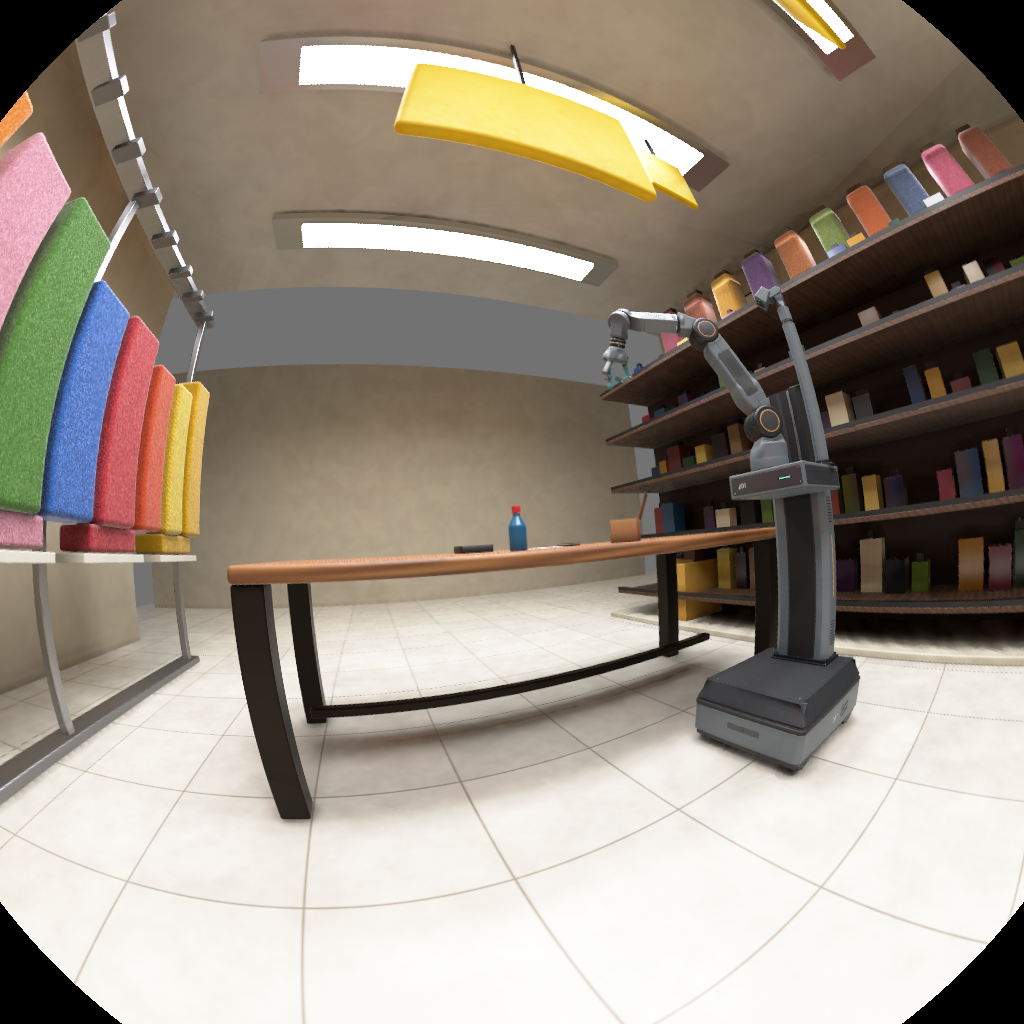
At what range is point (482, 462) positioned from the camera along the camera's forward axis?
659.7 cm

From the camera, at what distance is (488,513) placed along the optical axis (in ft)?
21.46

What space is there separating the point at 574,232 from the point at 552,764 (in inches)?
168.05

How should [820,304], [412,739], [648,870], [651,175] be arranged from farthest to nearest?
[820,304] → [651,175] → [412,739] → [648,870]

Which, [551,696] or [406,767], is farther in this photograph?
[551,696]

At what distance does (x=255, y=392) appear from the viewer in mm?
5266

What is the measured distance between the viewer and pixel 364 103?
1481mm

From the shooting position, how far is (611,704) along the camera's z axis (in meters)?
1.65

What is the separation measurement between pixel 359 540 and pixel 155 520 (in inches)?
167.39

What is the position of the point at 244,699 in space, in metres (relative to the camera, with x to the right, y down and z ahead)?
(-1.487, 1.043, 1.622)

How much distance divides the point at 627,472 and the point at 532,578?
9.823 ft

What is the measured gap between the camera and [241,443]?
513.1cm

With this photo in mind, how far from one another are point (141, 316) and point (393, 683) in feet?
13.71

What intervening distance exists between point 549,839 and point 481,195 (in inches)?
163.56

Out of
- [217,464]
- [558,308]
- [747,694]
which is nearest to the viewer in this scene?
[747,694]

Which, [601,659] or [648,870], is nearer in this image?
[648,870]

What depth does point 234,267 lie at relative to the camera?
2.82 meters

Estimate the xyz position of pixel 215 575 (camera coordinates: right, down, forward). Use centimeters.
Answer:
(-464.2, 99.4, 478.5)

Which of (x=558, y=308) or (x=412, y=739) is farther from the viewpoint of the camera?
(x=558, y=308)

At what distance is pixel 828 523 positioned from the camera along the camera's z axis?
1073 mm

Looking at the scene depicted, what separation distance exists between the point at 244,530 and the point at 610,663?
18.853 feet

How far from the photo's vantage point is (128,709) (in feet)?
3.62

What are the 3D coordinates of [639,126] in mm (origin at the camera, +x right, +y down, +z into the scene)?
(937, -2834, 1726)
